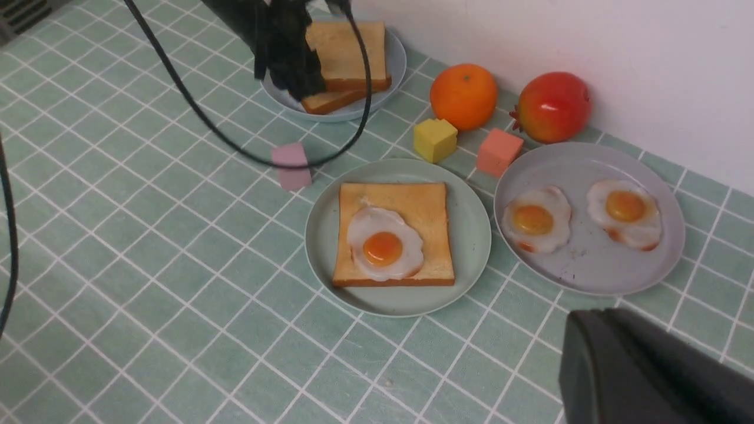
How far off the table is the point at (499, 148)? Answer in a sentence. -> It's 1.4 inches up.
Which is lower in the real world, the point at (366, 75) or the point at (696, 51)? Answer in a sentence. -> It's the point at (366, 75).
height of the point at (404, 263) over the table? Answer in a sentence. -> Its height is 0.8 inches.
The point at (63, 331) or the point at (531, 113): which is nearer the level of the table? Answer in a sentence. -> It's the point at (63, 331).
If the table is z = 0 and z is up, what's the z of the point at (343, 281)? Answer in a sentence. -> Its height is 0.6 inches.
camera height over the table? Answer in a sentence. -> The camera is at 18.5 inches.
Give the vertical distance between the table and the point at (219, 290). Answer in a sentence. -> Its height is 0.0 inches.
